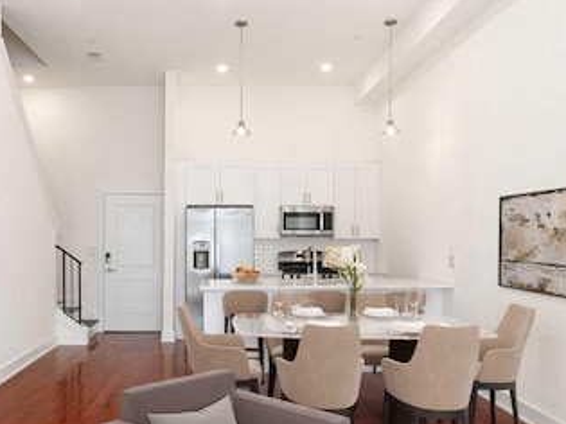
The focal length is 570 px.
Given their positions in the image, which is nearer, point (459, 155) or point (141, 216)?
point (459, 155)

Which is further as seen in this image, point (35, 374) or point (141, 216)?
point (141, 216)

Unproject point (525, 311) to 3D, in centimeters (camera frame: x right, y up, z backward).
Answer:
(165, -70, -417)

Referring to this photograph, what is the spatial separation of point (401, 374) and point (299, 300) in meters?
1.44

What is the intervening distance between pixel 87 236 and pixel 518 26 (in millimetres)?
6230

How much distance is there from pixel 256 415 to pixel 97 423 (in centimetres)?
215

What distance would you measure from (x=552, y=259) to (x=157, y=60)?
5.19 meters

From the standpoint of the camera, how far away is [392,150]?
8011 mm

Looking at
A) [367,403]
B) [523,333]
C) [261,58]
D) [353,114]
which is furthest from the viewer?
[353,114]

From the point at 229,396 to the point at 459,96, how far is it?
4211 mm

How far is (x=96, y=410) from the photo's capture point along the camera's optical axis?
450cm

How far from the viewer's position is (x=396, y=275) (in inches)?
303

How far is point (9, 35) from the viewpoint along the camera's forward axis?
6.49 meters

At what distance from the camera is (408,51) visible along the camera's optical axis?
21.3 feet

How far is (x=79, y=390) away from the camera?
16.7 ft

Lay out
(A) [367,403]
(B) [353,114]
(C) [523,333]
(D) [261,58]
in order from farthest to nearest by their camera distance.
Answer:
(B) [353,114] → (D) [261,58] → (A) [367,403] → (C) [523,333]

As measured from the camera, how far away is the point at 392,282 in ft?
20.1

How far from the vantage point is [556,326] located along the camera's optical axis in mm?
4303

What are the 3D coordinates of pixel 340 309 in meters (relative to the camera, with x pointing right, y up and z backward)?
(0.50, -0.89, -5.26)

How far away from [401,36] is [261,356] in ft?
12.5

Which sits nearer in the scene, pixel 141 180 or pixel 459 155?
pixel 459 155

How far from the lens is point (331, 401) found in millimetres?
3461

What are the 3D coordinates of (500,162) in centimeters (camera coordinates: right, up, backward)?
(177, 40, -505)
